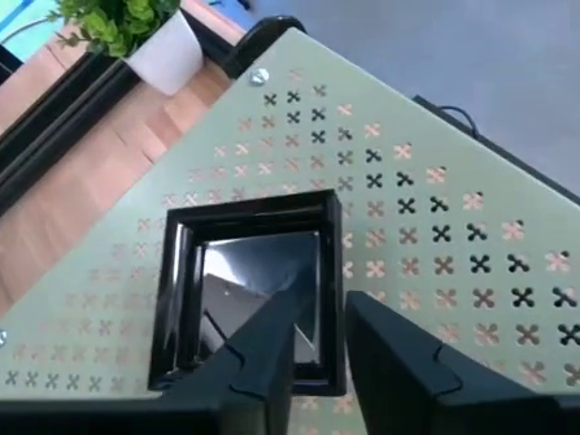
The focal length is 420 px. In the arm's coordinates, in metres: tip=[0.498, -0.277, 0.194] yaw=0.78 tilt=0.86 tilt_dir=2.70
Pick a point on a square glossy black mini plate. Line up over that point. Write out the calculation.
Square glossy black mini plate: at (249, 281)
Where the gripper would land: (359, 337)
Error right in the image ≈ -0.034 m
Error up in the image ≈ 0.018 m
Image right, in the arm's axes = (cos(yaw), sin(yaw)) = (cos(0.78), sin(0.78)) = (0.711, 0.703)
Image up, in the arm's axes = (-sin(yaw), cos(yaw)) = (-0.703, 0.711)
Move = error right × image right + error up × image up = -0.034 × (0.711, 0.703) + 0.018 × (-0.703, 0.711) = (-0.037, -0.011) m
Goal = tip + move = (0.498, -0.277) + (-0.037, -0.011) = (0.461, -0.288) m
Length of the move = √((-0.037)² + (-0.011)²) = 0.039 m
Lined up before the move (within 0.02 m)? 0.039 ≥ 0.02, so no
